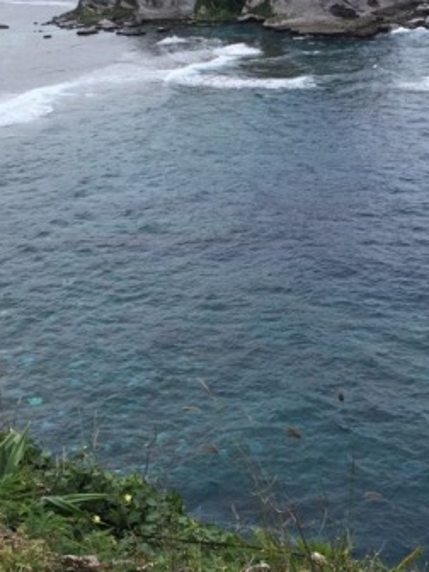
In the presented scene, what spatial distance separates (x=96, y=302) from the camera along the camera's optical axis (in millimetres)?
27840

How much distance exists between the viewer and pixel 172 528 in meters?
7.23

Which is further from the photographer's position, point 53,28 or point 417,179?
point 53,28

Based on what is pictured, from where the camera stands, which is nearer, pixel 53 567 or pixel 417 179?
pixel 53 567

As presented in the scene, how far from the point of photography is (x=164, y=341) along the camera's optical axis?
25206mm

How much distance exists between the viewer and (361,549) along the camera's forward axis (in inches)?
661

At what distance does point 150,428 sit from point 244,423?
1.97 meters

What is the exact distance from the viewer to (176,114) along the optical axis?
153ft

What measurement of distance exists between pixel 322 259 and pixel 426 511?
42.0 feet

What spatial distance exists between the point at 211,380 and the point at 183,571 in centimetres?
1699

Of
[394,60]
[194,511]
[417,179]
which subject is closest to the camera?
[194,511]

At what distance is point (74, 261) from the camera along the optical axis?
101 feet

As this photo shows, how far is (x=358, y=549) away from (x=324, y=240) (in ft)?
52.5

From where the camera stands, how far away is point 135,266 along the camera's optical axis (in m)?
30.3

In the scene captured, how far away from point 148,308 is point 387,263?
752 centimetres

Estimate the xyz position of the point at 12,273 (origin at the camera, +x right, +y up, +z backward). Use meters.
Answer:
(-5.99, 0.36, -30.20)

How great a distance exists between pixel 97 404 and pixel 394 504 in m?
7.02

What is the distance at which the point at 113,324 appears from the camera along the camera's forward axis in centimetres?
2639

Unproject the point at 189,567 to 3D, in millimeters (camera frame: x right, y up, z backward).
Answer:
(-151, -1705, -5958)

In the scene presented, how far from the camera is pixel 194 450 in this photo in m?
20.0

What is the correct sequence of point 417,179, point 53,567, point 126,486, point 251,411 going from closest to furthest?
point 53,567
point 126,486
point 251,411
point 417,179

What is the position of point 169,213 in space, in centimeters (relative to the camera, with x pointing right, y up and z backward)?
(-153, 246, -3451)

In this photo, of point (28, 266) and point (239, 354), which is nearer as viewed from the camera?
point (239, 354)
